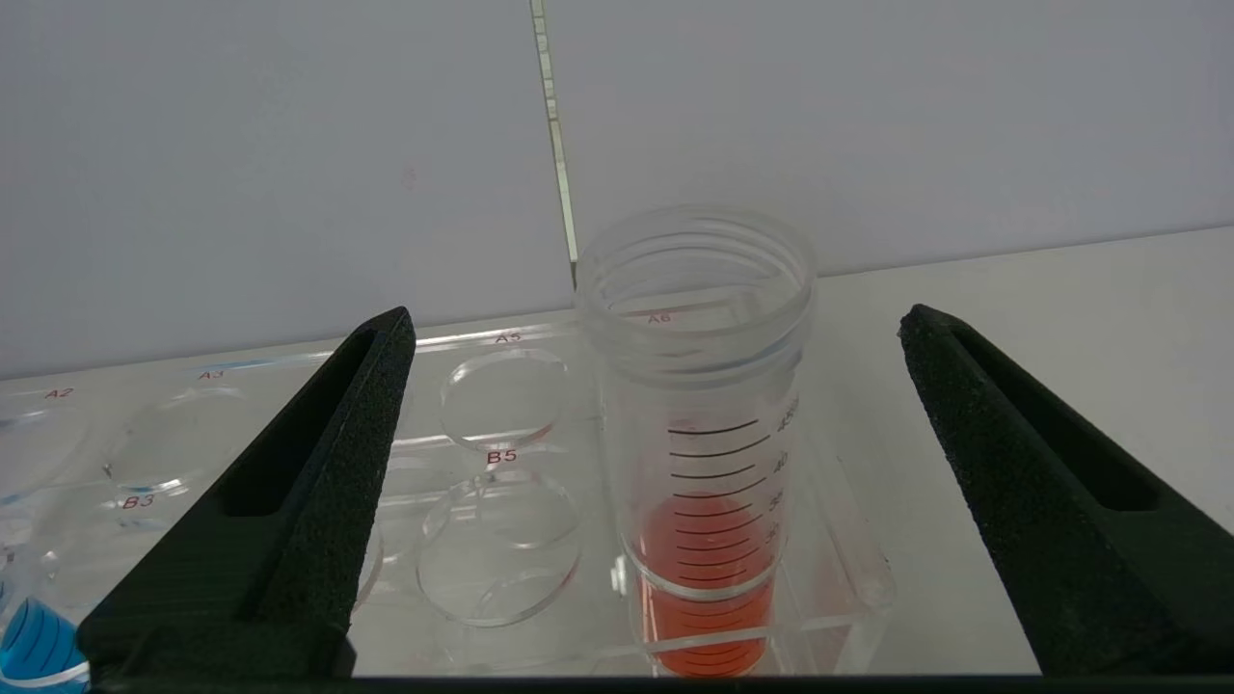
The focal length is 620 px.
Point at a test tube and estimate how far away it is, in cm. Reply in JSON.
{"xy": [696, 273], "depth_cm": 27.4}
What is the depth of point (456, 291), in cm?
27.2
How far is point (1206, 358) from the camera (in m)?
0.241
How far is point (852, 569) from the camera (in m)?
0.188
